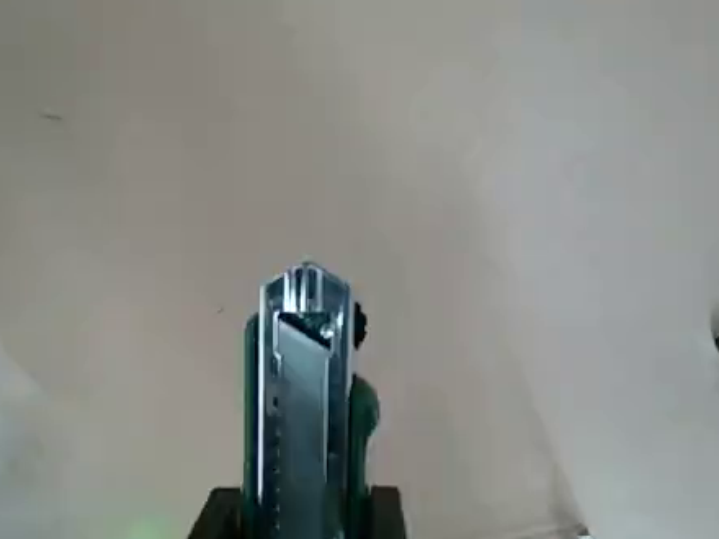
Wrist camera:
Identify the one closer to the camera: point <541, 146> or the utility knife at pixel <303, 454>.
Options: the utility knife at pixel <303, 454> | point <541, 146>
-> the utility knife at pixel <303, 454>
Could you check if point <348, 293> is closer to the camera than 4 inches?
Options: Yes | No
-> No
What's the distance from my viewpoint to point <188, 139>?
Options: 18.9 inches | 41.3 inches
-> 18.9 inches
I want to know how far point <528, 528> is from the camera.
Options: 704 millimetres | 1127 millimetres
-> 704 millimetres
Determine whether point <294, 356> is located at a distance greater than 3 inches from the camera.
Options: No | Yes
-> Yes
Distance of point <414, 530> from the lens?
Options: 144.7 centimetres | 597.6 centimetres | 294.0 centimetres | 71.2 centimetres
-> 71.2 centimetres
